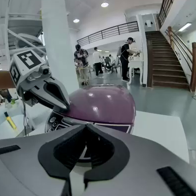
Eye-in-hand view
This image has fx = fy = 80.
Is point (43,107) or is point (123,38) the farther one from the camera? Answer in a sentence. Point (123,38) is the farther one.
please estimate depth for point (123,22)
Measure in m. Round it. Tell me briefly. Maybe 4.2 m.
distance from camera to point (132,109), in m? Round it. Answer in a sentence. It's about 0.2 m away.
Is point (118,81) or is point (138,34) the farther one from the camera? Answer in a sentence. My answer is point (138,34).
